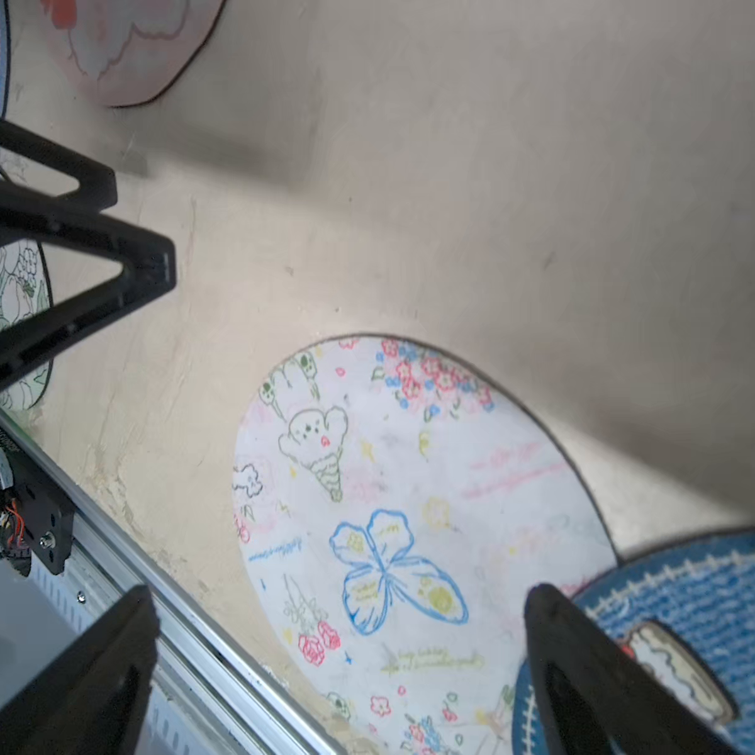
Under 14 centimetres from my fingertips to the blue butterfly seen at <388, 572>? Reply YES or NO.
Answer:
YES.
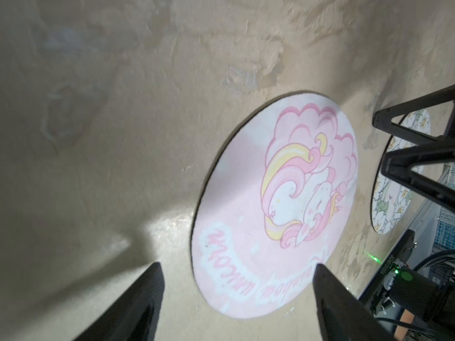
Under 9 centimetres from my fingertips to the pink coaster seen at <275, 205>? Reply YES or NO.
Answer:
YES.
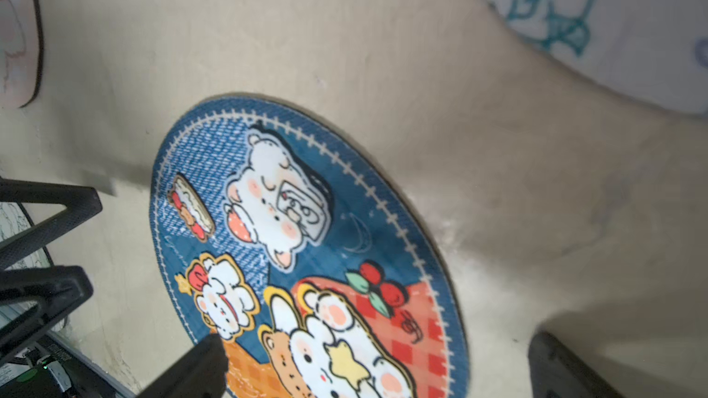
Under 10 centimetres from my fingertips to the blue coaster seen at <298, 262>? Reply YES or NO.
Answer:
YES.
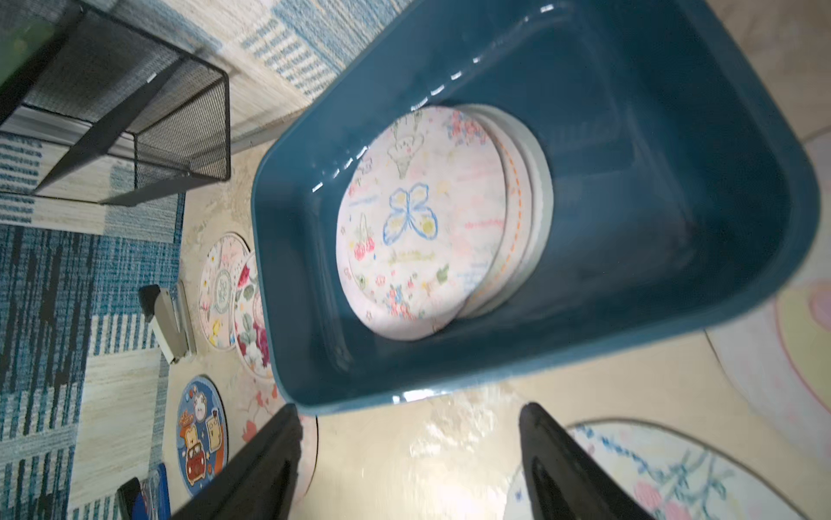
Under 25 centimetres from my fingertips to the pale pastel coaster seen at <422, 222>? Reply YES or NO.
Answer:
YES.
